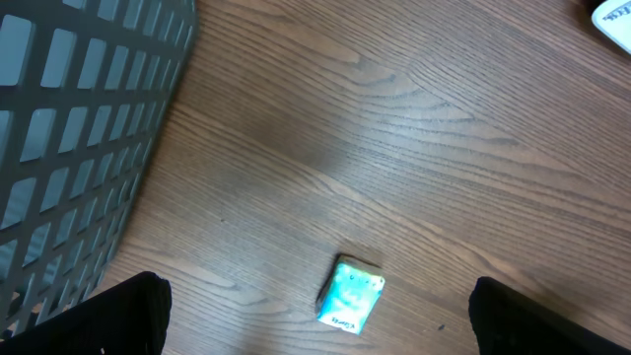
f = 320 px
<question>The grey plastic basket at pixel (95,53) closer than 200 mm to the fingertips?
A. Yes B. No</question>
<answer>A.</answer>
